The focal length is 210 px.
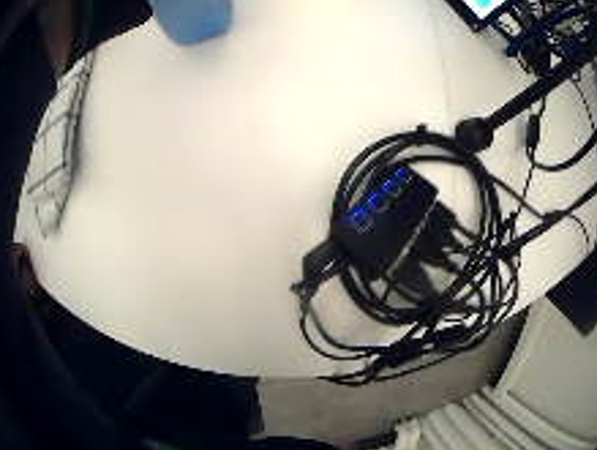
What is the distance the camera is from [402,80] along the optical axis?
132 mm

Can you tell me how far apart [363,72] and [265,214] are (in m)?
0.144

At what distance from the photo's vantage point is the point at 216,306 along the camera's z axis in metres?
0.174

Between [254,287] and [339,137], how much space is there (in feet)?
0.448

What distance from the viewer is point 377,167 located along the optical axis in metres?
0.140

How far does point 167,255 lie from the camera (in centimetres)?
17.3

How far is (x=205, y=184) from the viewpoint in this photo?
160mm

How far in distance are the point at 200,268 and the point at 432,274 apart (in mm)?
198

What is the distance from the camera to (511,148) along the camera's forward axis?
0.454ft

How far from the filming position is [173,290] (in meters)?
0.177

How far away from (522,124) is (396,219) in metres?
0.228

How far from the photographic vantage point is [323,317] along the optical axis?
17.4 cm

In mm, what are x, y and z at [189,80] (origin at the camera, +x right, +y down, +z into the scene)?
(-109, -125, 151)

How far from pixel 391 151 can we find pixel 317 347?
0.575 ft

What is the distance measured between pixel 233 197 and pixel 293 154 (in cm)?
5.8

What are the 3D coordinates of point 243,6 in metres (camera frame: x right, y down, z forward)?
(-0.073, -0.220, 0.137)

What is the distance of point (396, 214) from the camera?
0.125m

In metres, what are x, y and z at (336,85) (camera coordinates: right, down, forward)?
(0.028, -0.111, 0.139)
